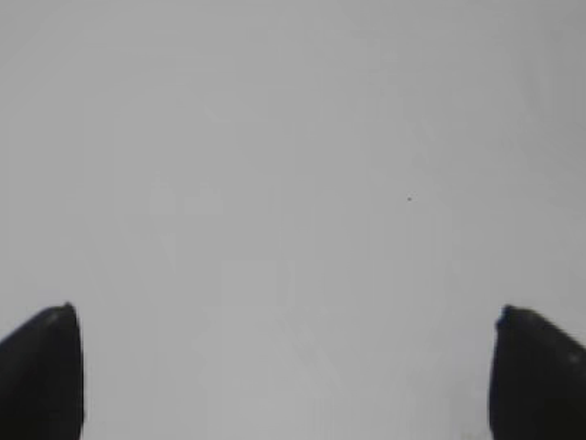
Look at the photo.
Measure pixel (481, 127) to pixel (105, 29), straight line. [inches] 11.0 inches
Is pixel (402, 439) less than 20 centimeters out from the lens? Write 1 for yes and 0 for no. 0
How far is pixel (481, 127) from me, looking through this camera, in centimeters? 44.0 centimeters
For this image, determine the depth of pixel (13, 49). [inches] 19.9 inches
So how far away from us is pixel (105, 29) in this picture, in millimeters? 513 millimeters
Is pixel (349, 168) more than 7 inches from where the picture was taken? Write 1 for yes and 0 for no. 1
